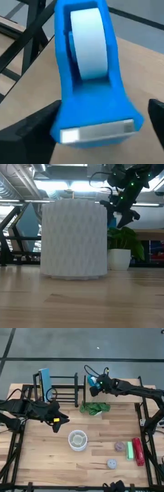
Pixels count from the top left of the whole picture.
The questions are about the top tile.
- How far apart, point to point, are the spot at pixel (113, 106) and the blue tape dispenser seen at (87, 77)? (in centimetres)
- Roughly 2.5 centimetres
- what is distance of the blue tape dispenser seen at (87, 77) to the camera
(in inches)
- Roughly 3.5 inches
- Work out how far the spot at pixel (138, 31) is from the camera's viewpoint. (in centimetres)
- Roughly 146.7 centimetres
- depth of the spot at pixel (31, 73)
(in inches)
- Roughly 5.9 inches
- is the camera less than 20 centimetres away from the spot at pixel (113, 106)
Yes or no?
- Yes
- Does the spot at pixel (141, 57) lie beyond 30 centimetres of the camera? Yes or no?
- No
